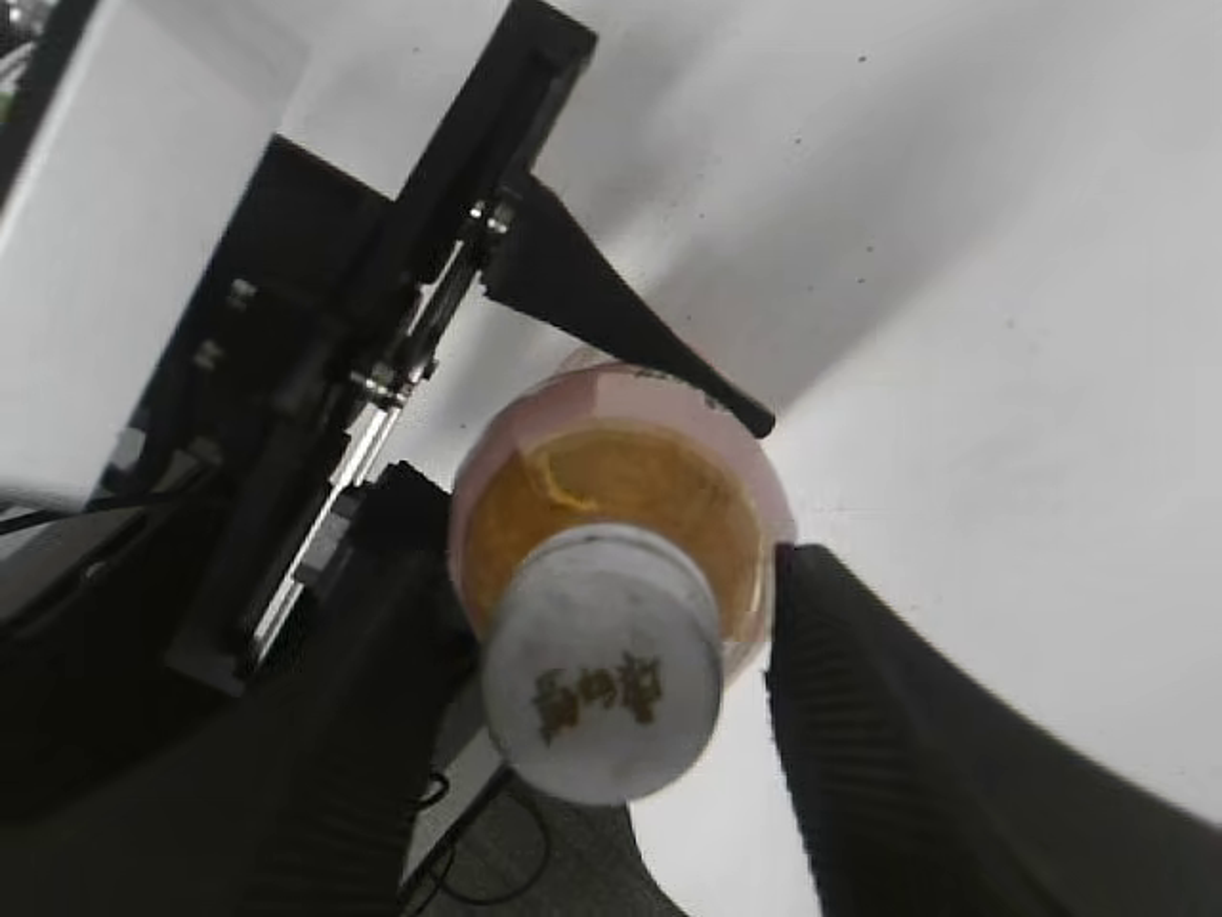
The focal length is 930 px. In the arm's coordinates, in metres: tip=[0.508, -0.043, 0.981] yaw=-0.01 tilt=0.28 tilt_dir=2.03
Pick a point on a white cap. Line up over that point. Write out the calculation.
White cap: pixel (602, 660)
Spot straight below the gripper: (606, 620)
Gap right in the picture ≈ 0.002 m
Gap up in the picture ≈ 0.003 m
Picture right, in the arm's axes = (cos(yaw), sin(yaw)) = (cos(-0.01), sin(-0.01)) = (1.000, -0.010)
Picture up, in the arm's axes = (-sin(yaw), cos(yaw)) = (0.010, 1.000)
Move = gap right × picture right + gap up × picture up = 0.002 × (1.000, -0.010) + 0.003 × (0.010, 1.000) = (0.002, 0.003) m
New position = tip + move = (0.508, -0.043) + (0.002, 0.003) = (0.510, -0.040) m
Distance to move = √(0.002² + 0.003²) = 0.004 m
Lined up before moving (within 0.02 m)? 0.004 < 0.02, so yes
